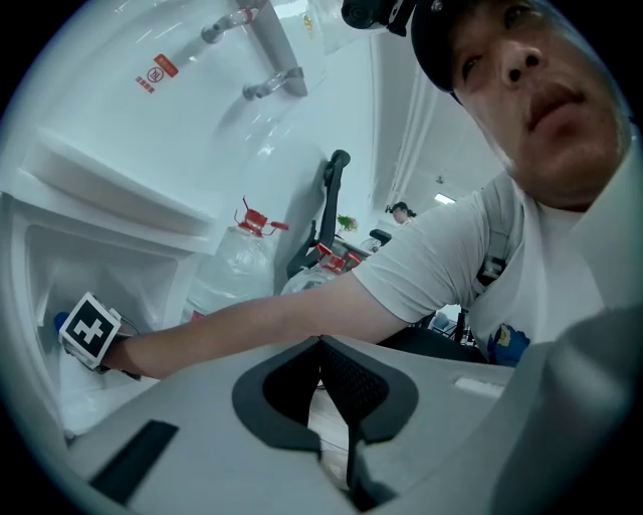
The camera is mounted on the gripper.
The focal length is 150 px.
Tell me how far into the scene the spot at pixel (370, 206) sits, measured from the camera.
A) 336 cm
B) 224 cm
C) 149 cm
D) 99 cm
A) 336 cm
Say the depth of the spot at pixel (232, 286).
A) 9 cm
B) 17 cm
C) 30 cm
C) 30 cm
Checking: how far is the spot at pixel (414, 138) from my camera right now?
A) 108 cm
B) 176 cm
B) 176 cm
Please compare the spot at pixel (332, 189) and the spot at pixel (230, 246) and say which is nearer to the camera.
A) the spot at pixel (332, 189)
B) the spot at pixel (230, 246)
B) the spot at pixel (230, 246)
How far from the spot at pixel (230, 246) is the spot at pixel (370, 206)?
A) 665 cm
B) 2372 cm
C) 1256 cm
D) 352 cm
D) 352 cm
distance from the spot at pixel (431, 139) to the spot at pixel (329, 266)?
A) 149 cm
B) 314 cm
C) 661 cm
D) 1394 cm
B) 314 cm
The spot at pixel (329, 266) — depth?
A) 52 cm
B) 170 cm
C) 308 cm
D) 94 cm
A) 52 cm
